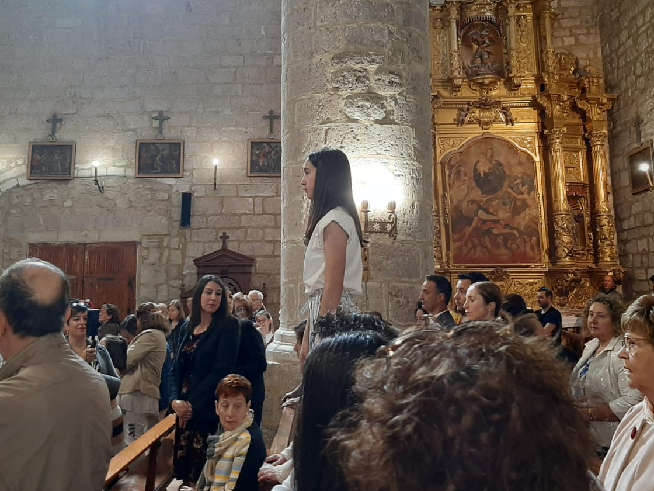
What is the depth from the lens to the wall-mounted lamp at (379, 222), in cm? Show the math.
Opposite edges: (364, 200), (364, 239)
Real size across the view ≈ 27.2 cm
Apparent size = 239 - 200 = 39 px
Focal length ≈ 660 px
Depth = focal length × real size / apparent size = 660 × 27.2 / 39 = 460.3 cm
